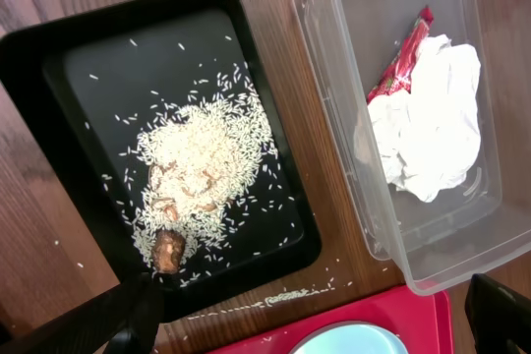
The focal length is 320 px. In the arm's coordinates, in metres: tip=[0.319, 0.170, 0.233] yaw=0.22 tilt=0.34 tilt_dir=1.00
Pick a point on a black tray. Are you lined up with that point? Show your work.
Black tray: pixel (79, 47)
Going straight down, the gripper lands at: (255, 159)
Offset right in the image ≈ -0.145 m
Offset up in the image ≈ 0.101 m
Image right, in the arm's axes = (cos(yaw), sin(yaw)) = (cos(0.22), sin(0.22)) = (0.976, 0.218)
Image up, in the arm's axes = (-sin(yaw), cos(yaw)) = (-0.218, 0.976)
Move = offset right · image right + offset up · image up = -0.145 · (0.976, 0.218) + 0.101 · (-0.218, 0.976) = (-0.164, 0.067) m
New position = tip + move = (0.319, 0.170) + (-0.164, 0.067) = (0.155, 0.237) m
Length of the move = √((-0.164)² + 0.067²) = 0.177 m
Lined up (within 0.02 m)? 0.177 ≥ 0.02, so no
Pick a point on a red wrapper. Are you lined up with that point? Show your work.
Red wrapper: pixel (395, 82)
Going straight down, the gripper lands at: (255, 159)
Offset right in the image ≈ 0.137 m
Offset up in the image ≈ 0.077 m
Image right, in the arm's axes = (cos(yaw), sin(yaw)) = (cos(0.22), sin(0.22)) = (0.976, 0.218)
Image up, in the arm's axes = (-sin(yaw), cos(yaw)) = (-0.218, 0.976)
Move = offset right · image right + offset up · image up = 0.137 · (0.976, 0.218) + 0.077 · (-0.218, 0.976) = (0.117, 0.105) m
New position = tip + move = (0.319, 0.170) + (0.117, 0.105) = (0.436, 0.275) m
Length of the move = √(0.117² + 0.105²) = 0.157 m
Lined up (within 0.02 m)? 0.157 ≥ 0.02, so no
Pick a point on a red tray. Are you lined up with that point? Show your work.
Red tray: pixel (415, 316)
Going straight down, the gripper lands at: (255, 159)
Offset right in the image ≈ 0.204 m
Offset up in the image ≈ -0.221 m
Image right, in the arm's axes = (cos(yaw), sin(yaw)) = (cos(0.22), sin(0.22)) = (0.976, 0.218)
Image up, in the arm's axes = (-sin(yaw), cos(yaw)) = (-0.218, 0.976)
Move = offset right · image right + offset up · image up = 0.204 · (0.976, 0.218) + (-0.221) · (-0.218, 0.976) = (0.247, -0.171) m
New position = tip + move = (0.319, 0.170) + (0.247, -0.171) = (0.566, -0.001) m
Length of the move = √(0.247² + (-0.171)²) = 0.300 m
Lined up (within 0.02 m)? 0.300 ≥ 0.02, so no
